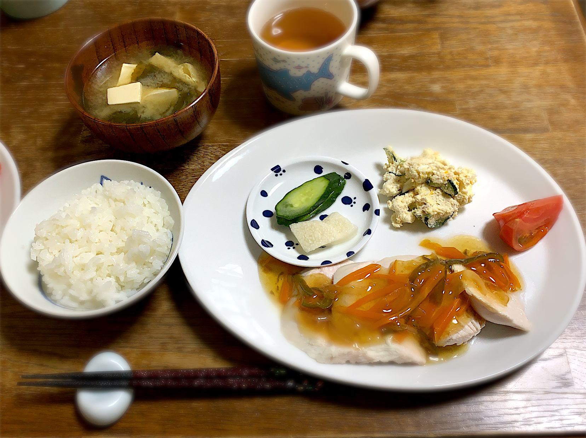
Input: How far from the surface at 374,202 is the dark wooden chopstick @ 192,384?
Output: 189mm
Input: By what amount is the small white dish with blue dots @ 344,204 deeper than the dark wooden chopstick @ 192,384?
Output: 74mm
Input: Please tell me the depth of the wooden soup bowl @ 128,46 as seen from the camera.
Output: 424mm
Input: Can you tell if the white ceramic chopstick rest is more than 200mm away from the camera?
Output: Yes
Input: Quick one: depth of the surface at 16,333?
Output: 362mm
